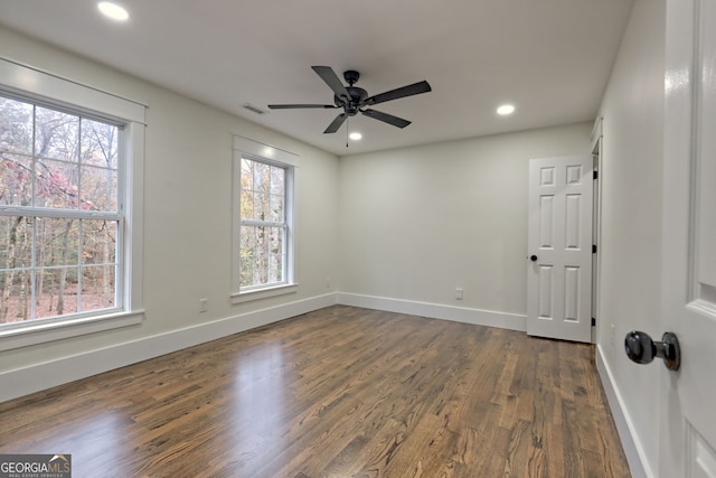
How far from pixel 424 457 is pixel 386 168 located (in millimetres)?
4061

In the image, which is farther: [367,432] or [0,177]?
[0,177]

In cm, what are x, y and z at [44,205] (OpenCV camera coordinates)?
(-236, -25, 245)

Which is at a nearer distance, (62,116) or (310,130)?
(62,116)

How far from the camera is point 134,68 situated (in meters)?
2.73

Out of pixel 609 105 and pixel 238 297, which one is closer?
pixel 609 105

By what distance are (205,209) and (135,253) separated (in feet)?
2.68

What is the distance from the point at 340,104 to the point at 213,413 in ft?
8.01

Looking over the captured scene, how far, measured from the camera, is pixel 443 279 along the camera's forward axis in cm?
461

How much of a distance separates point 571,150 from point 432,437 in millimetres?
3580

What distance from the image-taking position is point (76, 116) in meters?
2.62

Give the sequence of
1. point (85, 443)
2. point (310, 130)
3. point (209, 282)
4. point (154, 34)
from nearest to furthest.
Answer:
1. point (85, 443)
2. point (154, 34)
3. point (209, 282)
4. point (310, 130)

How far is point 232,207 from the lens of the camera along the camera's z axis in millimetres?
3793

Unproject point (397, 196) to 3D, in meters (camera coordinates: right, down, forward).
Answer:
(0.61, -0.65, 5.00)

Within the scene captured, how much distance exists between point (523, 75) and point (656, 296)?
210 cm

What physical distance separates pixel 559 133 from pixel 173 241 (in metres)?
4.45

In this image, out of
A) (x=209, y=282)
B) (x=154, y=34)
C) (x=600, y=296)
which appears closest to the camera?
(x=154, y=34)

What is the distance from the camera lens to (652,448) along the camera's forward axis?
138 cm

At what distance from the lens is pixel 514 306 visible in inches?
162

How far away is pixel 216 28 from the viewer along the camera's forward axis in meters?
2.19

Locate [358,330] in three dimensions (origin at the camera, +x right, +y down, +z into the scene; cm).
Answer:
(1, 112, 397)

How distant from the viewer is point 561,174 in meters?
3.64

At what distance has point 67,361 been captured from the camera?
2.48 m
